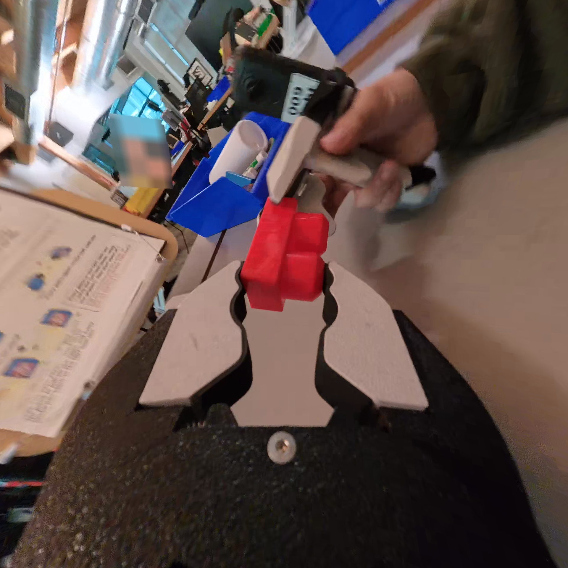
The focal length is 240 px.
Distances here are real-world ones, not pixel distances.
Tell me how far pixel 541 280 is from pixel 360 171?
12.5 cm

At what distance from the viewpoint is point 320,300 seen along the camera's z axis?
0.250 metres

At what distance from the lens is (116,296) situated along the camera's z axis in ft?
1.117

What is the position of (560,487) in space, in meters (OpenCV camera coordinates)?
(0.120, 0.088, 0.103)

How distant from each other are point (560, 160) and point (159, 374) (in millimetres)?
269

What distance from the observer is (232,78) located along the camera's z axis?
21.0 centimetres

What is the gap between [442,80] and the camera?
0.586ft

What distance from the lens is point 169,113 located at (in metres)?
4.060

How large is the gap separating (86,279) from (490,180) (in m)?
0.477

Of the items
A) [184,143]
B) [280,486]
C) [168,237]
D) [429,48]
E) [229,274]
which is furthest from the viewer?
[184,143]

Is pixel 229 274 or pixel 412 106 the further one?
pixel 412 106

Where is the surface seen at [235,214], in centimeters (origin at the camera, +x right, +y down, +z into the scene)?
(-9.7, -13.9, 47.4)

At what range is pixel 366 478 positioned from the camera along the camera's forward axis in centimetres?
4.5

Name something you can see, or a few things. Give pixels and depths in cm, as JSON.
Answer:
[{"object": "red block", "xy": [282, 261], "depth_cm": 11.9}, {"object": "blue bin", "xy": [215, 206], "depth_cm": 46.3}, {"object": "grey table", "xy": [498, 292], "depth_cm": 15.1}, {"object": "white roll", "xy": [239, 150], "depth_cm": 48.0}, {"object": "printed sheet", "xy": [70, 292], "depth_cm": 32.7}]

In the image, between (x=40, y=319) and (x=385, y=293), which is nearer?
(x=385, y=293)

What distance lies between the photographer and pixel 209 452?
0.048 meters

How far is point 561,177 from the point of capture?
6.23 inches

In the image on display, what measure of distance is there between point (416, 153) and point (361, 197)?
0.058 meters
